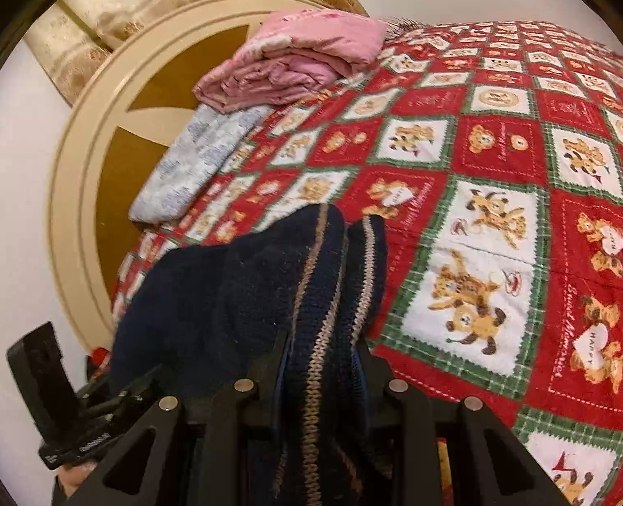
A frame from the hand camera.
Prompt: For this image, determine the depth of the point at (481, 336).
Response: Around 4.2 in.

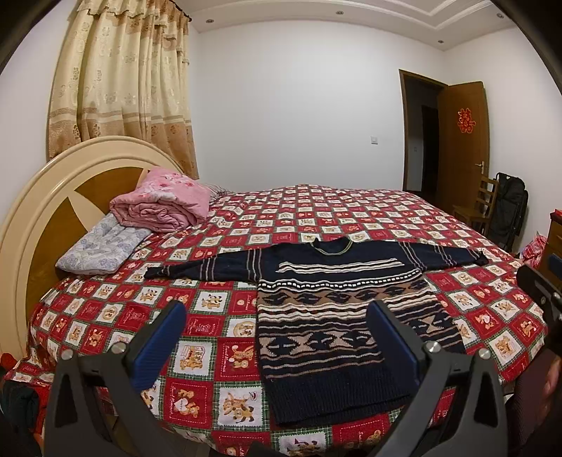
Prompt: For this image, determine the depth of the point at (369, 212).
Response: Around 41.6 in.

